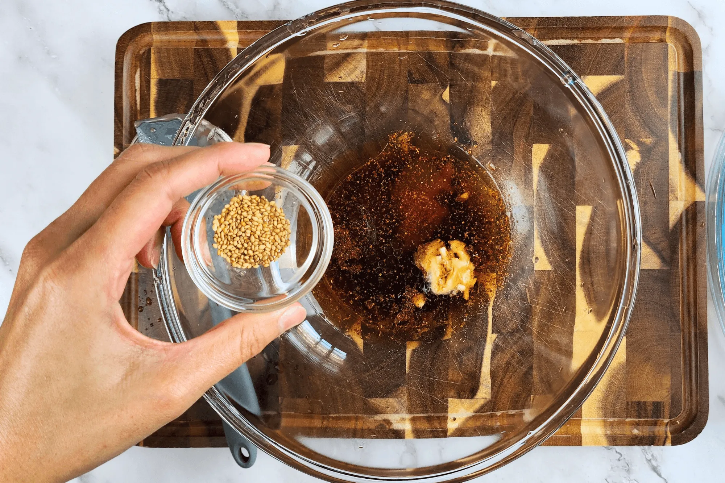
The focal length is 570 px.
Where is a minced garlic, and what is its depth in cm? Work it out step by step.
Position in the image: (446, 267)
Edge pixels: (421, 244), (469, 290)
Apparent size = √((469 - 421)² + (290 - 244)²) = 66 px
Actual size ≈ 3.9 cm
Distance from the camera = focal length · actual size / apparent size = 570 · 3.9 / 66 = 33.7 cm
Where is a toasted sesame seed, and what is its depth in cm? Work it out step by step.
Position in the image: (251, 232)
Edge pixels: (214, 235), (290, 228)
Apparent size = √((290 - 214)² + (235 - 228)²) = 76 px
Actual size ≈ 4.0 cm
Distance from the camera = focal length · actual size / apparent size = 570 · 4.0 / 76 = 30.0 cm
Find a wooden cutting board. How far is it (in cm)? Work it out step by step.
Position in the image: (657, 165)
Edge pixels: (118, 99), (701, 256)
Apparent size = √((701 - 118)² + (256 - 99)²) = 604 px
Actual size ≈ 36.0 cm
Distance from the camera = focal length · actual size / apparent size = 570 · 36.0 / 604 = 34.0 cm
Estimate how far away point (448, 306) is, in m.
0.344
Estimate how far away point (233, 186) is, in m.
0.302
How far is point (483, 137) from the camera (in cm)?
34.1
